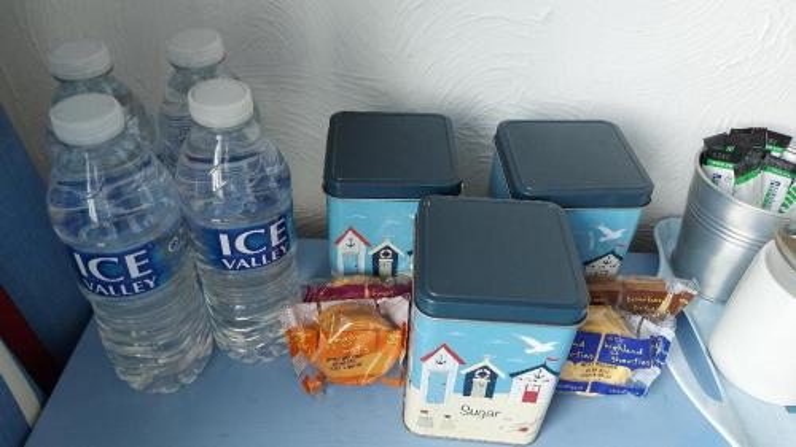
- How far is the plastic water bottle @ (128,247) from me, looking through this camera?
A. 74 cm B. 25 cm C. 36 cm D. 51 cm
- D
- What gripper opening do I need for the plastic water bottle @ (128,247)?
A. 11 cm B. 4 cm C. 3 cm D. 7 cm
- D
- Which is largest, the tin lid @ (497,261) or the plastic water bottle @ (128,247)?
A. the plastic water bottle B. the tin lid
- A
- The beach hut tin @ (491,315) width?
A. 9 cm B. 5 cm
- A
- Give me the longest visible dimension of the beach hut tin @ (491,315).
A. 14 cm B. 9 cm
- A
